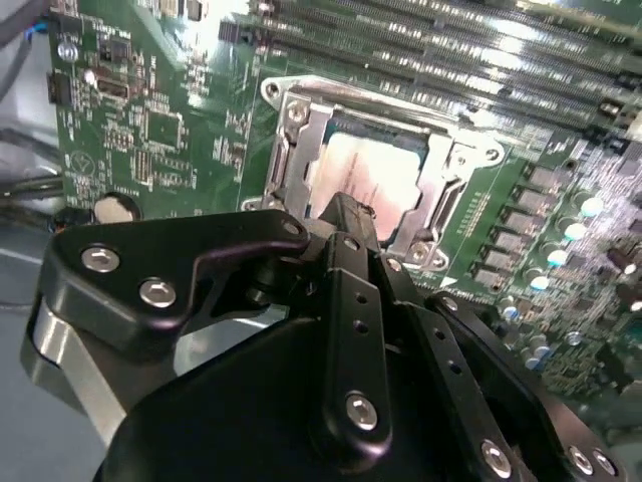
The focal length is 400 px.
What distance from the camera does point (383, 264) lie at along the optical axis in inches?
4.79

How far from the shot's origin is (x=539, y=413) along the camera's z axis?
0.088 meters

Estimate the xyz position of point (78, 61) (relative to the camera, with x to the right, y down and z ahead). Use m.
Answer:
(-0.104, -0.076, 0.169)

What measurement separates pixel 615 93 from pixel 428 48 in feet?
0.232

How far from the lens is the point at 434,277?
0.199m

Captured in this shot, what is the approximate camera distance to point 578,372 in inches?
8.61

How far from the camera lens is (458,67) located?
0.150 metres

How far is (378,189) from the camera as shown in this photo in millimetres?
172

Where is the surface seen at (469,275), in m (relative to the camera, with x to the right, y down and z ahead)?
(0.074, 0.018, 0.196)

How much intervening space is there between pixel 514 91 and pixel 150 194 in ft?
0.554

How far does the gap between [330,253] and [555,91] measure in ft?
0.369

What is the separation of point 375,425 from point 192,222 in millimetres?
59

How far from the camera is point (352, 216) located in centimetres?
14.3

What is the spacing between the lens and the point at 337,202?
15.1 centimetres

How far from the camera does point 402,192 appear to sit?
0.562 feet

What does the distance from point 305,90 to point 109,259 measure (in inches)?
4.49

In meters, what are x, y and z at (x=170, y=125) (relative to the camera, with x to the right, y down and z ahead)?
(-0.067, -0.051, 0.178)

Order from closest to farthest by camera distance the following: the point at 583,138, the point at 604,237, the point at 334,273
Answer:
the point at 334,273 → the point at 583,138 → the point at 604,237

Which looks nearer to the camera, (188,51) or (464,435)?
(464,435)

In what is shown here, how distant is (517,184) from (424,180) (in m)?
0.041

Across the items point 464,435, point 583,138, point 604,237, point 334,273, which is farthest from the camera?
point 604,237

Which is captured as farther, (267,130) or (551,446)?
(267,130)

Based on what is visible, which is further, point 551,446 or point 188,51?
point 188,51
